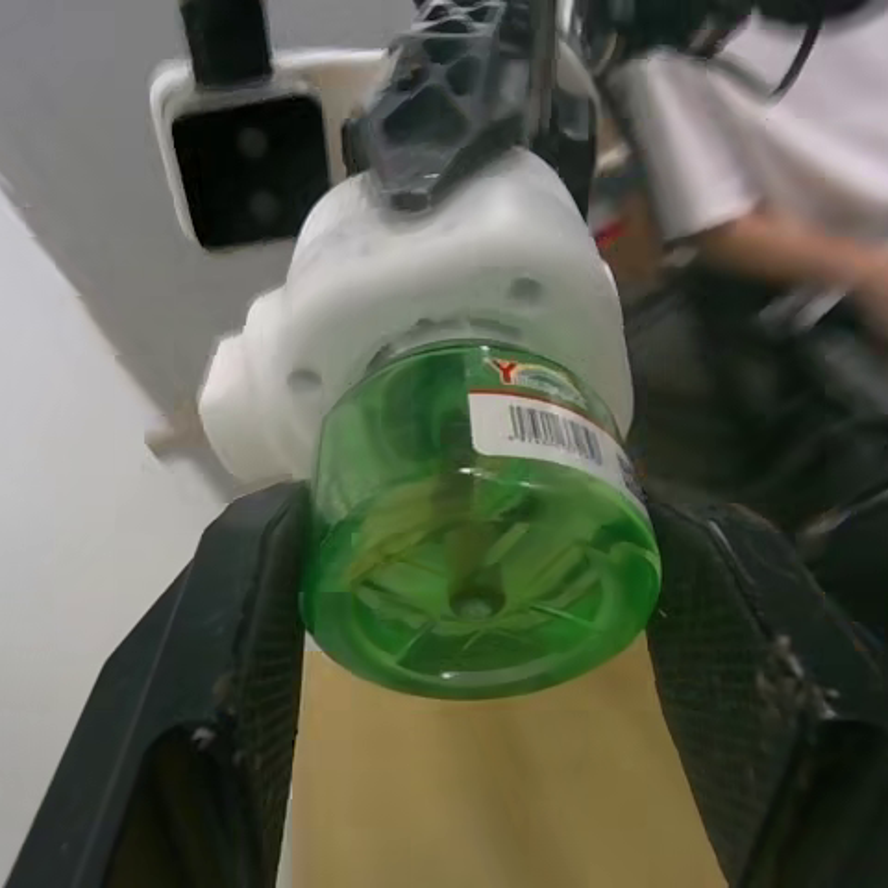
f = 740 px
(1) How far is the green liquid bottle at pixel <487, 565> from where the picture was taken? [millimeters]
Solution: 81
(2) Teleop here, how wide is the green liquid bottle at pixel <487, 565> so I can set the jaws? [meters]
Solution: 0.038
